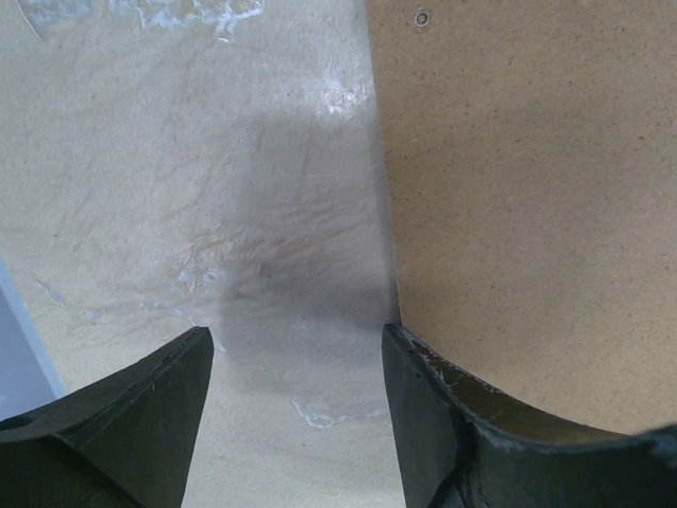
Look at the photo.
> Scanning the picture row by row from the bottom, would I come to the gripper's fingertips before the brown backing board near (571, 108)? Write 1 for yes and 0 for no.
1
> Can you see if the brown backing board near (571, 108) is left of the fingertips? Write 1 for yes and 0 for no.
0
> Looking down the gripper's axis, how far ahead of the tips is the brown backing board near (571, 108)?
0.024 meters
